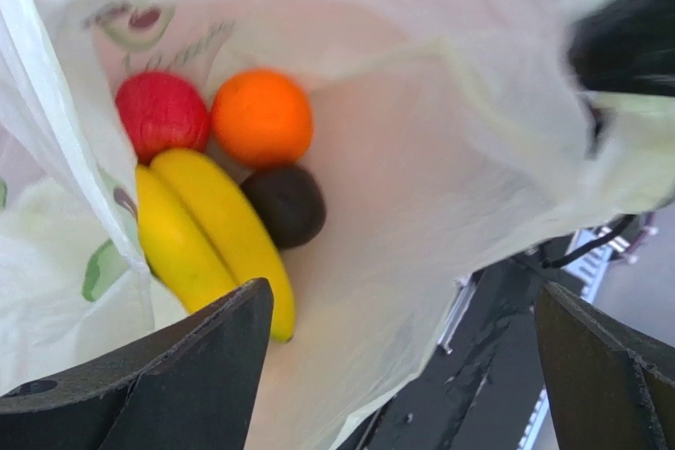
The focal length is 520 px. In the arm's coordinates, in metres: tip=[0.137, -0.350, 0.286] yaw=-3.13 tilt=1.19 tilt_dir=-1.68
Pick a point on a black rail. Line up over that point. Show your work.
Black rail: at (452, 418)
Spot straight below the gripper: (295, 353)
Gap right in the picture ≈ 0.130 m
Gap up in the picture ≈ -0.048 m
Picture right, in the arm's axes = (cos(yaw), sin(yaw)) = (cos(-3.13), sin(-3.13)) = (-1.000, -0.012)
Picture up, in the arm's axes = (-sin(yaw), cos(yaw)) = (0.012, -1.000)
Move = gap right × picture right + gap up × picture up = 0.130 × (-1.000, -0.012) + (-0.048) × (0.012, -1.000) = (-0.131, 0.046) m
Target = tip + move = (0.137, -0.350) + (-0.131, 0.046) = (0.006, -0.304) m
Length of the move = √((-0.131)² + 0.046²) = 0.139 m
Lined up already (within 0.02 m)? 0.139 ≥ 0.02, so no
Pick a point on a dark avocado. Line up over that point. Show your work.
Dark avocado: at (287, 205)
Spot straight below the gripper: (295, 353)
Gap right in the picture ≈ -0.019 m
Gap up in the picture ≈ 0.098 m
Picture right, in the arm's axes = (cos(yaw), sin(yaw)) = (cos(-3.13), sin(-3.13)) = (-1.000, -0.012)
Picture up, in the arm's axes = (-sin(yaw), cos(yaw)) = (0.012, -1.000)
Move = gap right × picture right + gap up × picture up = -0.019 × (-1.000, -0.012) + 0.098 × (0.012, -1.000) = (0.020, -0.098) m
Target = tip + move = (0.137, -0.350) + (0.020, -0.098) = (0.157, -0.448) m
Length of the move = √(0.020² + (-0.098)²) = 0.100 m
Lined up already (within 0.02 m)? 0.100 ≥ 0.02, so no
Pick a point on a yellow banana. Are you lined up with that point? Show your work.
Yellow banana: at (198, 240)
Spot straight below the gripper: (295, 353)
Gap right in the picture ≈ -0.071 m
Gap up in the picture ≈ 0.058 m
Picture right, in the arm's axes = (cos(yaw), sin(yaw)) = (cos(-3.13), sin(-3.13)) = (-1.000, -0.012)
Picture up, in the arm's axes = (-sin(yaw), cos(yaw)) = (0.012, -1.000)
Move = gap right × picture right + gap up × picture up = -0.071 × (-1.000, -0.012) + 0.058 × (0.012, -1.000) = (0.072, -0.057) m
Target = tip + move = (0.137, -0.350) + (0.072, -0.057) = (0.209, -0.407) m
Length of the move = √(0.072² + (-0.057)²) = 0.092 m
Lined up (within 0.02 m)? 0.092 ≥ 0.02, so no
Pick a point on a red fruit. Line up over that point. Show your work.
Red fruit: at (162, 114)
Spot straight below the gripper: (295, 353)
Gap right in the picture ≈ -0.108 m
Gap up in the picture ≈ 0.152 m
Picture right, in the arm's axes = (cos(yaw), sin(yaw)) = (cos(-3.13), sin(-3.13)) = (-1.000, -0.012)
Picture up, in the arm's axes = (-sin(yaw), cos(yaw)) = (0.012, -1.000)
Move = gap right × picture right + gap up × picture up = -0.108 × (-1.000, -0.012) + 0.152 × (0.012, -1.000) = (0.110, -0.151) m
Target = tip + move = (0.137, -0.350) + (0.110, -0.151) = (0.247, -0.501) m
Length of the move = √(0.110² + (-0.151)²) = 0.187 m
Lined up already (within 0.02 m)? 0.187 ≥ 0.02, so no
